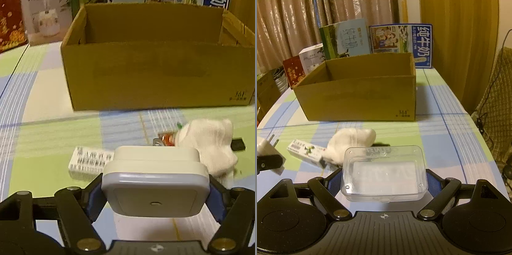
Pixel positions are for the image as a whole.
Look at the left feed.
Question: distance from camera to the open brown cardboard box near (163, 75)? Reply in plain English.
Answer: The range from the camera to the open brown cardboard box near (163, 75) is 14.0 in.

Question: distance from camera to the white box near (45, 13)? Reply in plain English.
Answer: The range from the camera to the white box near (45, 13) is 20.1 in.

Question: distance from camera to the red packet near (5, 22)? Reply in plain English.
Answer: The range from the camera to the red packet near (5, 22) is 19.0 in.

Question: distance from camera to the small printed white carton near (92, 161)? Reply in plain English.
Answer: The range from the camera to the small printed white carton near (92, 161) is 11.4 in.

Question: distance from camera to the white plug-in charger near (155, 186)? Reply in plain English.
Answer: The range from the camera to the white plug-in charger near (155, 186) is 4.5 in.

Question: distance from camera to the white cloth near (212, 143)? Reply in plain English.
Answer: The range from the camera to the white cloth near (212, 143) is 11.5 in.

